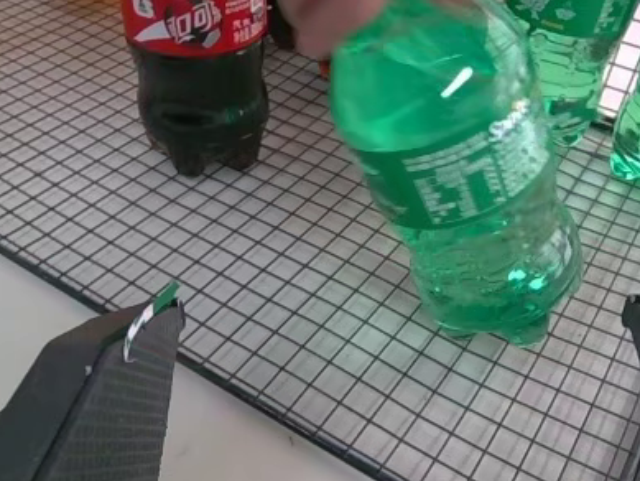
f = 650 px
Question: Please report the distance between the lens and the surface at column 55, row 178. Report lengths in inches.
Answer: 13.2 inches

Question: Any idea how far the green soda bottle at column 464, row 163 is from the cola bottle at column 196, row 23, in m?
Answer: 0.146 meters

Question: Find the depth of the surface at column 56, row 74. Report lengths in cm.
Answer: 41.2 centimeters

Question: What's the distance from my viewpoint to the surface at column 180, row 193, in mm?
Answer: 328 millimeters

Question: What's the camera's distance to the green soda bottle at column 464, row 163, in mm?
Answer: 182 millimeters

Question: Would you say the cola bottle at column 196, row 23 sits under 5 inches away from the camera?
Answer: No

